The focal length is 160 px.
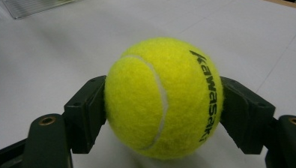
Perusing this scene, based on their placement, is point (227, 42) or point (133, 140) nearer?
point (133, 140)

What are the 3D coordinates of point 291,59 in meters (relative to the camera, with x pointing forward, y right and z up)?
(0.194, 0.172, 0.029)

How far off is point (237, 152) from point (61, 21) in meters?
0.281

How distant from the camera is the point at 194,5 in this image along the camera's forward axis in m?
0.298

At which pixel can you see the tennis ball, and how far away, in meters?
[163,96], 0.055 meters

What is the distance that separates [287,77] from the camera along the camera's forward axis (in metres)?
0.173

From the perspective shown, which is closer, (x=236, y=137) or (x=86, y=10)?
(x=236, y=137)

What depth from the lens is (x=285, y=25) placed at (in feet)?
0.824

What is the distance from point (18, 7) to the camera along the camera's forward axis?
27.6cm

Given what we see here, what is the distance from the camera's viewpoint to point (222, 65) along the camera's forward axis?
0.605 feet

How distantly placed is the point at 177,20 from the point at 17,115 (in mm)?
235

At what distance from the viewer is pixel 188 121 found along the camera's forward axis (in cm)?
5.8

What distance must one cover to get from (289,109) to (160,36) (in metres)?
0.161

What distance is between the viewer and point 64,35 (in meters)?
0.223

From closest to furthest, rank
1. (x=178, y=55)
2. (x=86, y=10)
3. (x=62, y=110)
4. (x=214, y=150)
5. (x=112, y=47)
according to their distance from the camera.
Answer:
(x=178, y=55) → (x=214, y=150) → (x=62, y=110) → (x=112, y=47) → (x=86, y=10)

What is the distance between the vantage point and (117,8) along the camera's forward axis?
28.4cm

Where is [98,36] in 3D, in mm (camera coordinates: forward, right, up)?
(222, -68, 65)
